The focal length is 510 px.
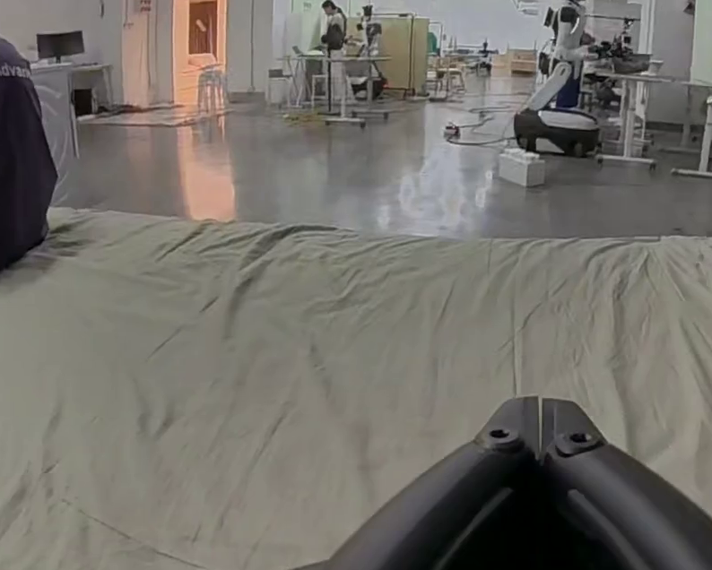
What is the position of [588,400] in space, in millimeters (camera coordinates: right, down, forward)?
(246, 136, 516)

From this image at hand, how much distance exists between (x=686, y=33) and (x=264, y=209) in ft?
15.485

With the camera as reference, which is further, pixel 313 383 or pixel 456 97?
pixel 456 97

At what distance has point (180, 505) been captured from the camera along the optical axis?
0.451 metres

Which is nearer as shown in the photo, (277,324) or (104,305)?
(277,324)

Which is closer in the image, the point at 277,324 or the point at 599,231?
the point at 277,324

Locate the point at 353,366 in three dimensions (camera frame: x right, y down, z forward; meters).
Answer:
(-0.006, 0.100, 0.641)

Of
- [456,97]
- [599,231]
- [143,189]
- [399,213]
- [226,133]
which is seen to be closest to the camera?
[599,231]

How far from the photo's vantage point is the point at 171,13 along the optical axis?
6.888m

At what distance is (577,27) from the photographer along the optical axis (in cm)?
332.0

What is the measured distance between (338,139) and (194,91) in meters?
3.591

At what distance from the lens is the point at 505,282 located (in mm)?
806

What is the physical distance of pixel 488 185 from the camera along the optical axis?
123.84 inches

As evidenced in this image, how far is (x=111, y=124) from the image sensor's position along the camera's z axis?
20.958ft

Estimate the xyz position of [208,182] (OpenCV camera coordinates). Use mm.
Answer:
(-1112, -694, 3693)

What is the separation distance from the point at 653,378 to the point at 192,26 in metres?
8.309

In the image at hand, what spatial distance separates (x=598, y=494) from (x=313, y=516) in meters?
0.417

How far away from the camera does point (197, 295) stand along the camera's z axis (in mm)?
840

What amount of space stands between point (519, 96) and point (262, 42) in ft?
12.191

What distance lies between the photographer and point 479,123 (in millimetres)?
5210

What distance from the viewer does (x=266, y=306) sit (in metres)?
0.792

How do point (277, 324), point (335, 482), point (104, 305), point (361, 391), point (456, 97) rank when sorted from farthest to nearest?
point (456, 97)
point (104, 305)
point (277, 324)
point (361, 391)
point (335, 482)

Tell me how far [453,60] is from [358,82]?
1355mm
